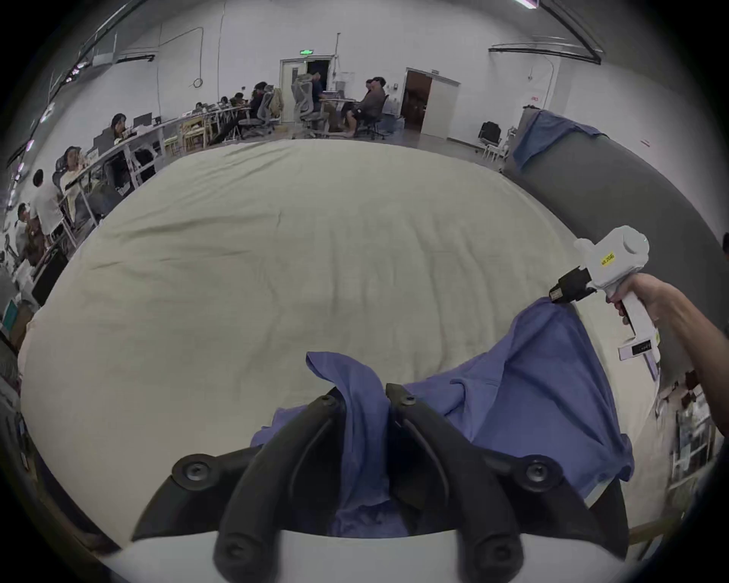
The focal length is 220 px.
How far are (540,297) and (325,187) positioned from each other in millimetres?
540

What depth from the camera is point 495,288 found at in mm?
324

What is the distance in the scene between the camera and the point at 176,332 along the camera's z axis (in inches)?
8.09

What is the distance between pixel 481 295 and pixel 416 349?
15.3 cm

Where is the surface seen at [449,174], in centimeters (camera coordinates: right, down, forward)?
(34.2, -47.7, 74.9)

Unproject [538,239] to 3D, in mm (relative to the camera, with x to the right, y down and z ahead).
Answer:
(517, -157, 498)

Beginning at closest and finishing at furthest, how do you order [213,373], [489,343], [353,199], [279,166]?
1. [213,373]
2. [489,343]
3. [353,199]
4. [279,166]

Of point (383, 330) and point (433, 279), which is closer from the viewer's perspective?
point (383, 330)

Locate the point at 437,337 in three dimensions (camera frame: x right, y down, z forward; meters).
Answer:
(0.089, 0.055, 0.251)

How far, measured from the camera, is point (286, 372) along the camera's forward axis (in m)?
0.203

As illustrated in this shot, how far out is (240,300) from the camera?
0.252 metres

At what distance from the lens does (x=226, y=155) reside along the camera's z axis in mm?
700

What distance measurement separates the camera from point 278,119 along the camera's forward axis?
3744 mm

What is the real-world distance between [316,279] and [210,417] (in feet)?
0.704

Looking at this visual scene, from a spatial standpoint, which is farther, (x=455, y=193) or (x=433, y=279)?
(x=455, y=193)

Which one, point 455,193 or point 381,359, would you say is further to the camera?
point 455,193

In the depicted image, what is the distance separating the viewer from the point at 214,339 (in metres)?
0.211

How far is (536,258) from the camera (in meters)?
0.420

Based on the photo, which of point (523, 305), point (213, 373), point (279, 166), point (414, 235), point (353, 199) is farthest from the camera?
point (279, 166)

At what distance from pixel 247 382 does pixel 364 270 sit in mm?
212

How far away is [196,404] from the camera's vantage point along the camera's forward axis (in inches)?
6.32

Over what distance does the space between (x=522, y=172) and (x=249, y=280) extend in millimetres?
1416

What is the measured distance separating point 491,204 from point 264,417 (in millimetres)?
780
